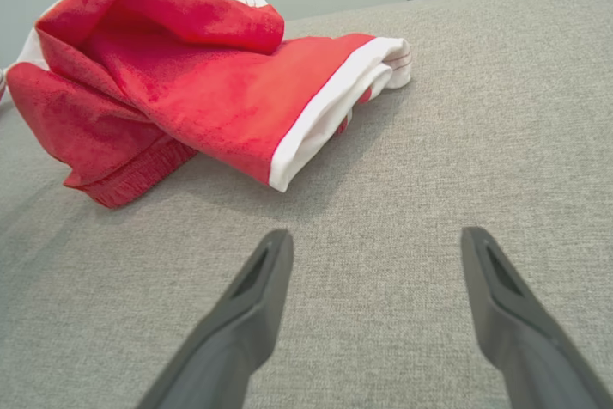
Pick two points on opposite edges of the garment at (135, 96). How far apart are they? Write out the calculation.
True size ≈ 17.8 cm
Edges: (9, 84), (348, 117)
Size in pixels = √((348 - 9)² + (117 - 84)²) = 341 px
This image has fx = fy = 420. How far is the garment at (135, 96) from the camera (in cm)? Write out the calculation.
Distance from the camera = focal length · true size / size in pixels = 420 · 17.8 / 341 = 21.9 cm
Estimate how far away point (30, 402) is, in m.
0.20
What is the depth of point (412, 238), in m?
0.20
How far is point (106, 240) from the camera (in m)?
0.25
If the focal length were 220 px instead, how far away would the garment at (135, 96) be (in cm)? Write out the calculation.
Distance from the camera = focal length · true size / size in pixels = 220 · 17.8 / 341 = 11.5 cm
